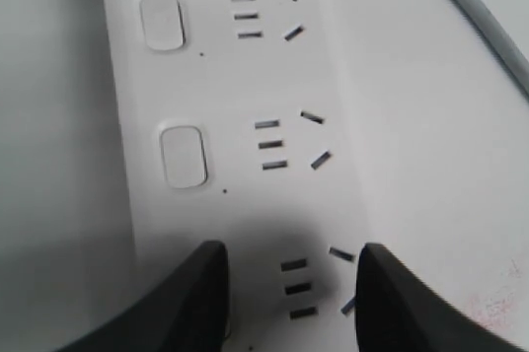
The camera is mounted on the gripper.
- Taking the top-left corner as the origin, which would have the minimum y pixel coordinate, the power strip or the switch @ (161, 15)?
- The switch
- If you cropped rows off the top of the photo one at a time, which of the switch or the power strip would disappear first?
- The switch
